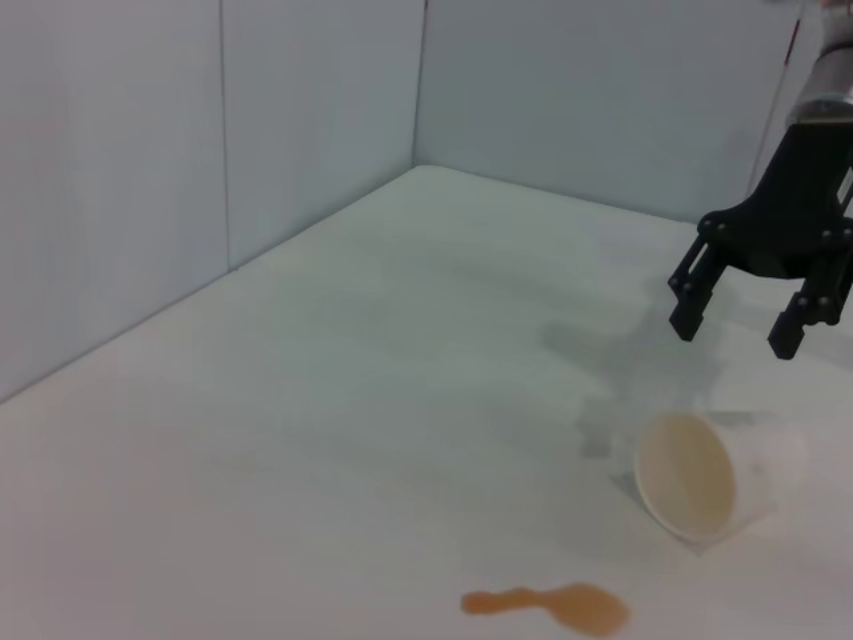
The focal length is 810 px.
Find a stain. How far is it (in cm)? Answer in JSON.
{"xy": [549, 607], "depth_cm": 41.3}
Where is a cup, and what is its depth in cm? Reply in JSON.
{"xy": [693, 475], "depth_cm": 46.5}
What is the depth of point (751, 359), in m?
0.66
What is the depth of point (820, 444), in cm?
56.5
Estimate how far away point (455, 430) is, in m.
0.53
